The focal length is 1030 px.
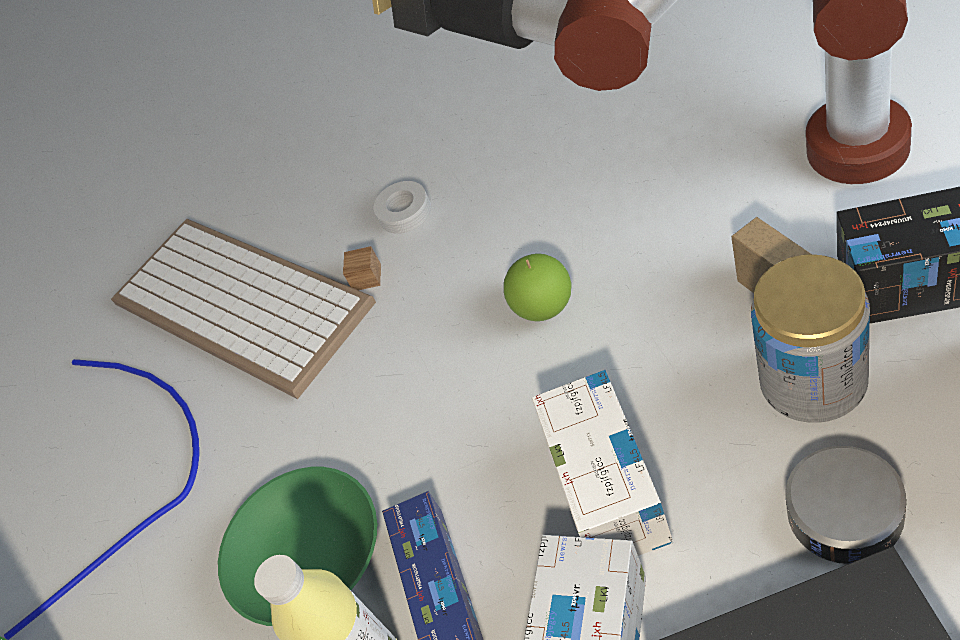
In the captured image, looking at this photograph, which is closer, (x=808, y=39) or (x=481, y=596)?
(x=481, y=596)

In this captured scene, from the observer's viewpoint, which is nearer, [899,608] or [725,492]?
[899,608]

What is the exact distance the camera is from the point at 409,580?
0.82 meters

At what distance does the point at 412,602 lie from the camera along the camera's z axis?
31.74 inches

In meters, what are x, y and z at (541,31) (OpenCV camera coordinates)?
(0.049, -0.228, 0.812)

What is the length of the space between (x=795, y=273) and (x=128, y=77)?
104.6cm

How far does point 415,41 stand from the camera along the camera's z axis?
131.8 cm

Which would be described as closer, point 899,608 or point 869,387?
point 899,608

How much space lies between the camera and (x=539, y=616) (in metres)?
0.74

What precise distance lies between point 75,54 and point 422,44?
0.58m

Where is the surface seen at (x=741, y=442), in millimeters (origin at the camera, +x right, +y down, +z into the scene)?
(216, 101, 851)

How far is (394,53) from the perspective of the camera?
4.315 ft

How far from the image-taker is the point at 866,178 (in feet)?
3.17

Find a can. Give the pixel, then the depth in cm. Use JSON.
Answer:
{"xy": [845, 503], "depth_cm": 75.9}

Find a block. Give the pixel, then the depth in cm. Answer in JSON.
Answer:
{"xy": [362, 268], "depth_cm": 105.5}

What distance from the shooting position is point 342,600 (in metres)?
0.72

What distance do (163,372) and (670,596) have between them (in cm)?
58.7

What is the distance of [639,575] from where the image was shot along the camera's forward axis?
77.8cm

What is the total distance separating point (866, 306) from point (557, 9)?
1.071ft
